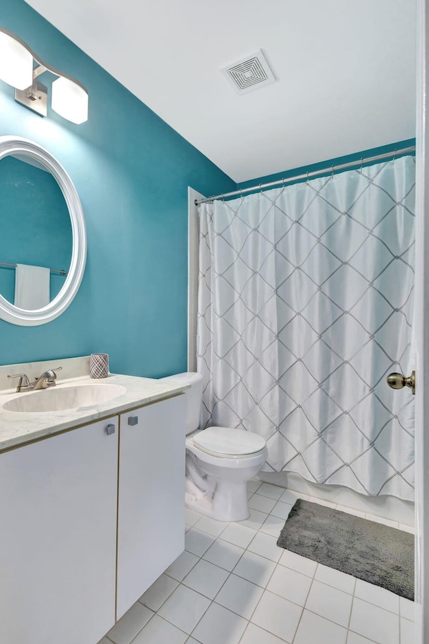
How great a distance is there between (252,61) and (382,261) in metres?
1.20

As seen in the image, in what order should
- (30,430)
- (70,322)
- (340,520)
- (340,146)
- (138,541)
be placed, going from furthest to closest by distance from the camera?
1. (340,146)
2. (340,520)
3. (70,322)
4. (138,541)
5. (30,430)

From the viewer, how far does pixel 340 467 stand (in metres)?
1.82

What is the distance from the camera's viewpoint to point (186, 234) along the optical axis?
2200 mm

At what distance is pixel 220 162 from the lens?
2427mm

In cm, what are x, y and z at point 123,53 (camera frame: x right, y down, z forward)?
(-42, -126, 145)

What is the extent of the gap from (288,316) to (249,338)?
0.29 metres

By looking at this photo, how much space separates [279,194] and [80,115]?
1.20 meters

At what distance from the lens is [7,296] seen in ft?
3.78

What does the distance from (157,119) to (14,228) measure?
1.20 metres

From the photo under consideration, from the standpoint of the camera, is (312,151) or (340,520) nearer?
(340,520)

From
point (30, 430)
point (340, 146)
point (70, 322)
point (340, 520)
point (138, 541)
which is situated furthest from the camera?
point (340, 146)

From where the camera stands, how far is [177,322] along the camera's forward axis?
2.11 m

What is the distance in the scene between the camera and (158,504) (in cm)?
114

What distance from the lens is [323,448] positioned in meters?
1.86

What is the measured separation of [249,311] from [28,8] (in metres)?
1.74

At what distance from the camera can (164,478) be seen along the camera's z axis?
1.18m

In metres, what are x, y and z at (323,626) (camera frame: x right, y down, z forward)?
(0.39, 1.09, 1.12)

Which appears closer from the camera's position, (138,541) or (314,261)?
(138,541)

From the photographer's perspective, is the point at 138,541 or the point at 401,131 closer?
the point at 138,541

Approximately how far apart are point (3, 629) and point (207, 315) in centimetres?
177

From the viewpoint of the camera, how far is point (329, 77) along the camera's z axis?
1592 mm

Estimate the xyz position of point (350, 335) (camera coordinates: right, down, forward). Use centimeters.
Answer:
(78, 8, 179)
